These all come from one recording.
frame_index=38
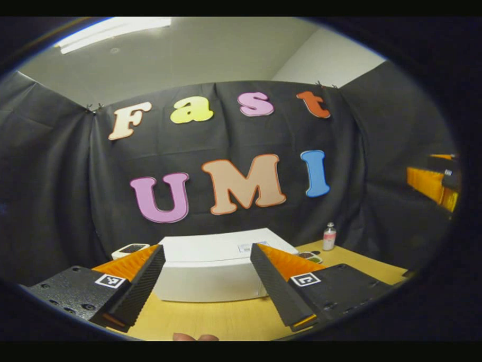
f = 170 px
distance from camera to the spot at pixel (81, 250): 48.9 cm.
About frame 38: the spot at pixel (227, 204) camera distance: 67.0 cm.
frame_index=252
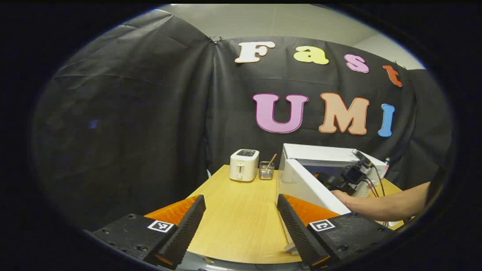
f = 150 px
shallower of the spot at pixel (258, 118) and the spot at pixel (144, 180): The spot at pixel (144, 180).
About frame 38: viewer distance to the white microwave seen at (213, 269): 29.7 cm.
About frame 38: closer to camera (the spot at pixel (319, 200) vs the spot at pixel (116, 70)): The spot at pixel (319, 200).
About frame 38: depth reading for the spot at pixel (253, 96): 73.3 cm.
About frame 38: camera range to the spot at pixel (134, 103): 63.6 cm.
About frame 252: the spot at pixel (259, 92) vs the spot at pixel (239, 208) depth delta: 34.2 cm.
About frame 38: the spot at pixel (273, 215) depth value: 71.0 cm.
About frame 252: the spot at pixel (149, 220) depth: 6.2 cm.
